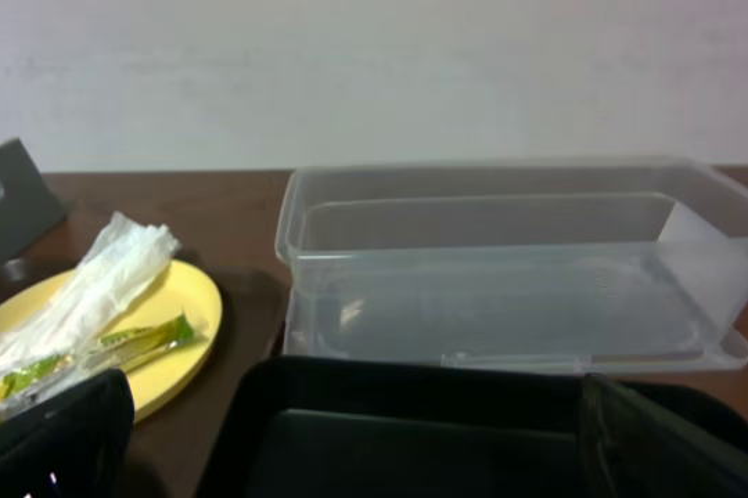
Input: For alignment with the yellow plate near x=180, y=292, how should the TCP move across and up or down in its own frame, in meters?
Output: left: 0.142 metres; down: 0.120 metres
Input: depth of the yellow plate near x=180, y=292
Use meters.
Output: approximately 0.377 metres
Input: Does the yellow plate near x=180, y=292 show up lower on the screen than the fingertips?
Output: no
